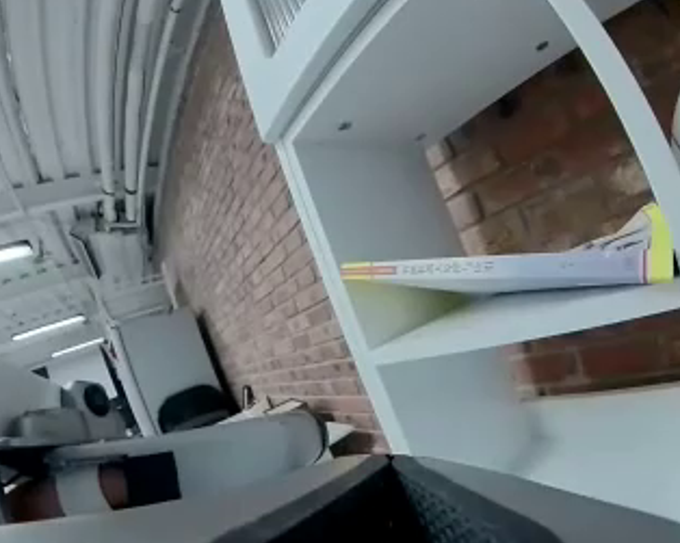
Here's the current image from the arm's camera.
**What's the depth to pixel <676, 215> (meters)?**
I'd say 0.102 m.

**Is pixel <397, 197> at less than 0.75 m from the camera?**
yes

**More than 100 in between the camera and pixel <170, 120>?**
no

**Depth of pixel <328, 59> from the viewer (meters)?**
It's about 0.258 m away.

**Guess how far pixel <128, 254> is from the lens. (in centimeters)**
I'd say 350.4 cm.

